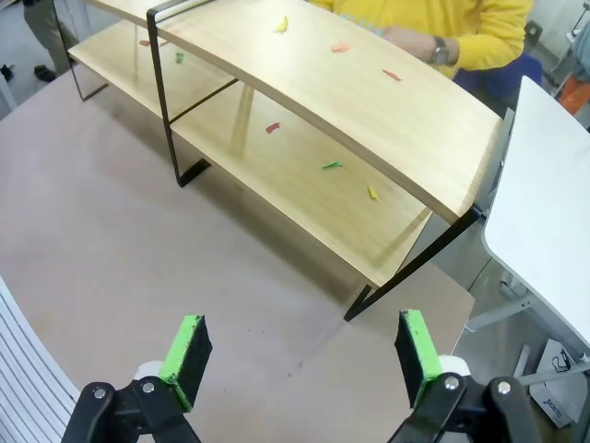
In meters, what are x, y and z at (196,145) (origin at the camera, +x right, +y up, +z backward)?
(-0.146, 0.121, -0.469)

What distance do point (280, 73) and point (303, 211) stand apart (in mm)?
192

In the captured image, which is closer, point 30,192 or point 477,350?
point 30,192

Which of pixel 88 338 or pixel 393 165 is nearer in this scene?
pixel 393 165

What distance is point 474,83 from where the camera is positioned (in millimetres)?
1978

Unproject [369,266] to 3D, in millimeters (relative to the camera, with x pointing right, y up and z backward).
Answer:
(94, -50, -418)

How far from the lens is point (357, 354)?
1.698 ft

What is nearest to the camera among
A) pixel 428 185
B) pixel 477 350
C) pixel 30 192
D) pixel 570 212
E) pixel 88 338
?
pixel 428 185

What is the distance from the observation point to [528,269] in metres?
0.69

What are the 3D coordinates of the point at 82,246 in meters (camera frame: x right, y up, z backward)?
(-0.393, -0.036, -0.528)

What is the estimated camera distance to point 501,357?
147.8cm

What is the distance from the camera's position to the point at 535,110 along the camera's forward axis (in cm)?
112.1

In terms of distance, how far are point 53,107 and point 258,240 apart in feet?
2.19

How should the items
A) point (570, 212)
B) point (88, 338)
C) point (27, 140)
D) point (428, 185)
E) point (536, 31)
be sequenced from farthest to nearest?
point (536, 31) > point (570, 212) > point (27, 140) > point (88, 338) > point (428, 185)

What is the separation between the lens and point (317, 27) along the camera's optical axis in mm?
364

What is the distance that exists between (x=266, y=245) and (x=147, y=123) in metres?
0.40

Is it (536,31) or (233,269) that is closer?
(233,269)

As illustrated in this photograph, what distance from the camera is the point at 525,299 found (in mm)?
827

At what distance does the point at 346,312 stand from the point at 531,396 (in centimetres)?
175.2

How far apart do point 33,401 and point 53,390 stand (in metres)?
0.06

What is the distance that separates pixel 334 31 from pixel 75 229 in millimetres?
557

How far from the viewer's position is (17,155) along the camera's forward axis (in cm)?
59.2

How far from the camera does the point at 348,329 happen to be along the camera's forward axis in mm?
537
